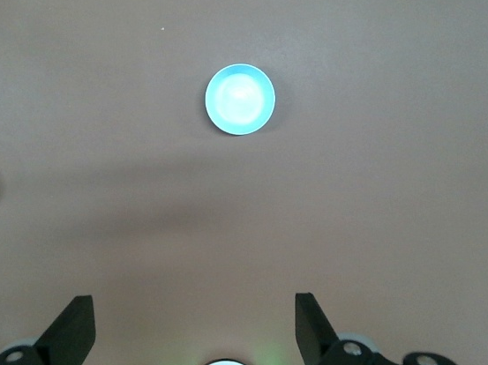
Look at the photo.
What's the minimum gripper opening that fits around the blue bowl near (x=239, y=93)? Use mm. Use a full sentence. The span of the blue bowl near (x=239, y=93) from edge to edge is 122 mm.
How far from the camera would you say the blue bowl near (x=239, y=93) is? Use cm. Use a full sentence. The blue bowl near (x=239, y=93) lies at roughly 61.8 cm from the camera.
